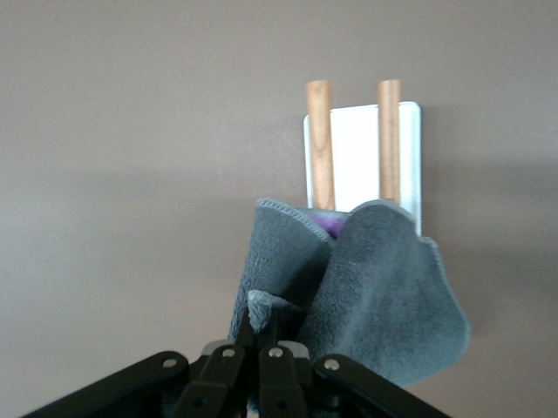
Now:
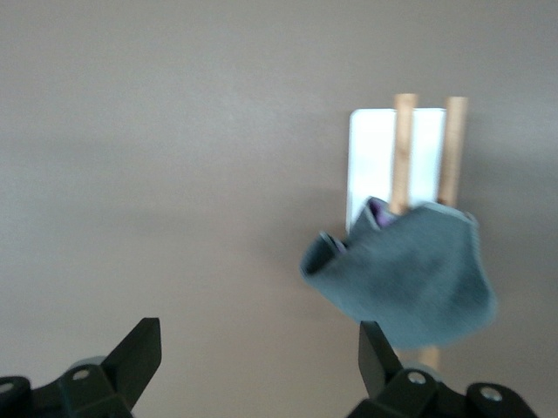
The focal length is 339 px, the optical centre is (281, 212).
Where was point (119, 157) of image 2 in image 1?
[88, 181]
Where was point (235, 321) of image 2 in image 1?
hidden
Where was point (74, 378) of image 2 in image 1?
on the gripper
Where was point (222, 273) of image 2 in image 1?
[190, 296]
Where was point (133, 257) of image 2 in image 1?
[107, 281]
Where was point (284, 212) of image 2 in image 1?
[246, 229]
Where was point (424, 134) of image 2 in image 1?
hidden
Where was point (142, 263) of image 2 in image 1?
[115, 287]
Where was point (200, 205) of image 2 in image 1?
[165, 226]
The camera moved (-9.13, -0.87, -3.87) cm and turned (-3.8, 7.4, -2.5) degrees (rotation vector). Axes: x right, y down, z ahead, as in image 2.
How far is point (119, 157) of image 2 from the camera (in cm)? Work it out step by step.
Match in image 1: (88, 181)
Lens distortion: small
Corrected for the turn = (88, 181) rotated by (3.8, -7.4, 2.5) degrees = (25, 144)
Parallax in x = 25 - 119 = -94 px
Pixels from centre = 25 - 281 = -256 px
Depth = (focal length * move right - pixels from centre * move ahead) / parallax = (339 * (-9.13) - (-256) * (-3.87)) / (-94) = (-3095.07 - 990.72) / (-94) = -4085.79 / (-94) = 43.5 cm
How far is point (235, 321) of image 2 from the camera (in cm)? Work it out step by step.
Match in image 1: hidden, so can't triangulate
Depth by eye: about 45.2 cm
